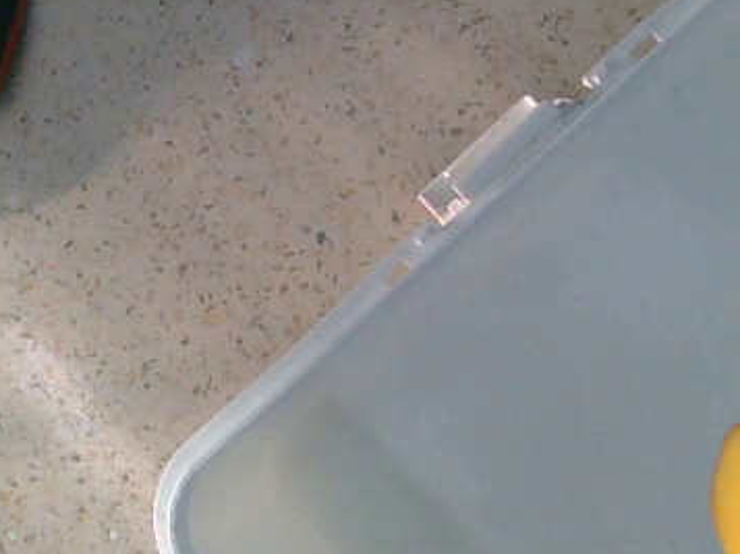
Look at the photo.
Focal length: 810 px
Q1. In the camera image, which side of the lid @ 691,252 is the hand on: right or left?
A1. left

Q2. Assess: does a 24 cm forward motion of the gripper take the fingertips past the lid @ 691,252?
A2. Yes.

